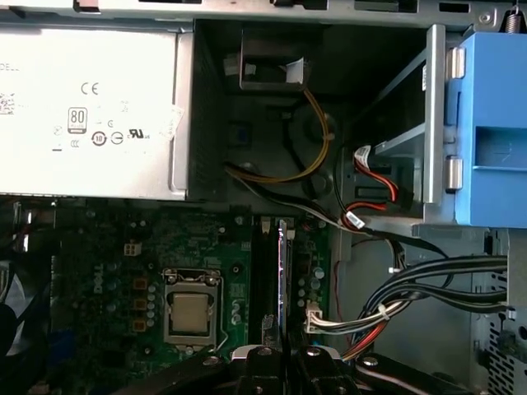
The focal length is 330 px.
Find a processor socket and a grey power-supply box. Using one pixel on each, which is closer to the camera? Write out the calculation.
Processor socket: pixel (191, 313), depth ≈ 27.9 cm
Grey power-supply box: pixel (90, 107), depth ≈ 14.6 cm
Compare the depths: 14.6 < 27.9
Answer: grey power-supply box
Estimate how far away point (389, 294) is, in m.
0.232
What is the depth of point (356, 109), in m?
0.291
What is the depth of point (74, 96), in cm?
14.6
